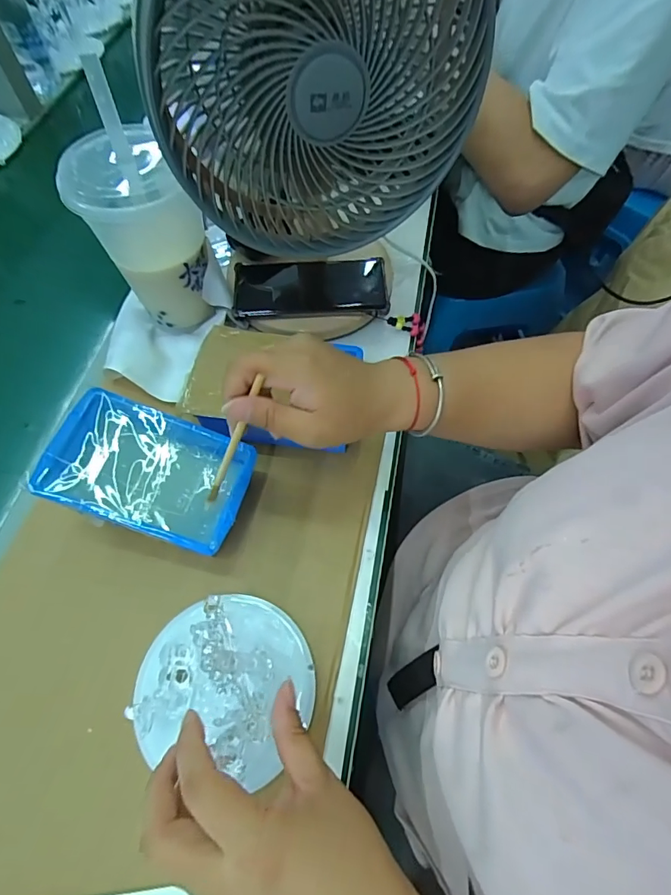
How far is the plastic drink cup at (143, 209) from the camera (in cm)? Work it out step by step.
Edges: (85, 54), (191, 330)
Physical size ≈ 27.4 cm
Size in pixels = √((191 − 85)² + (330 − 54)²) = 296 px
Focal length ≈ 460 px
Distance from the camera = focal length × physical size ÷ size in pixels = 460 × 27.4 ÷ 296 = 42.6 cm
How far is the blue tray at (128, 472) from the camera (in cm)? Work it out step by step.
Edges: (51, 439), (239, 508)
Physical size ≈ 16.3 cm
Size in pixels = √((239 − 51)² + (508 − 439)²) = 200 px
Distance from the camera = focal length × physical size ÷ size in pixels = 460 × 16.3 ÷ 200 = 37.5 cm
